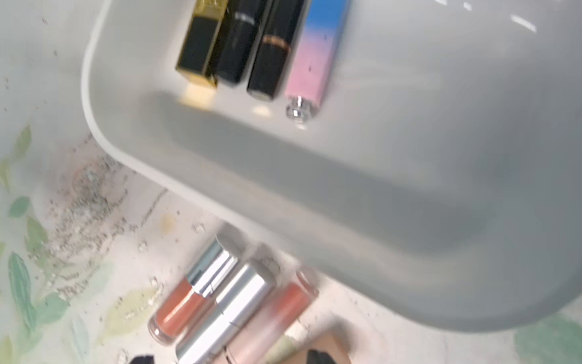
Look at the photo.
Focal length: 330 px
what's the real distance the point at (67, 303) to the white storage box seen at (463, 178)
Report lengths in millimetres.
285 millimetres

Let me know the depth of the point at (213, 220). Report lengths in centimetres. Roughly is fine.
23 centimetres

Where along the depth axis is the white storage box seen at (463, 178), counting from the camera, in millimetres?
205 millimetres

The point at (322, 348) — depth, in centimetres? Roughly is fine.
20 centimetres

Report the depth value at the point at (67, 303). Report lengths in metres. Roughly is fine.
0.24 metres

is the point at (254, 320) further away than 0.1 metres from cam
yes

